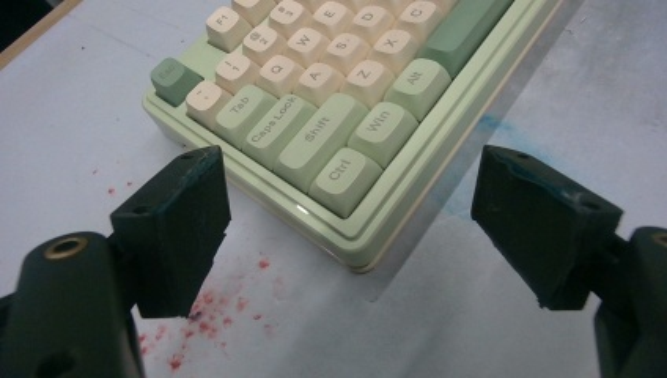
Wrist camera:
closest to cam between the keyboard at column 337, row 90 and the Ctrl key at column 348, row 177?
the Ctrl key

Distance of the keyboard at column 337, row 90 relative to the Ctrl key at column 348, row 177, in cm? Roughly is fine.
4 centimeters

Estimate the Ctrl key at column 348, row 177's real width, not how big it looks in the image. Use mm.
17 millimeters

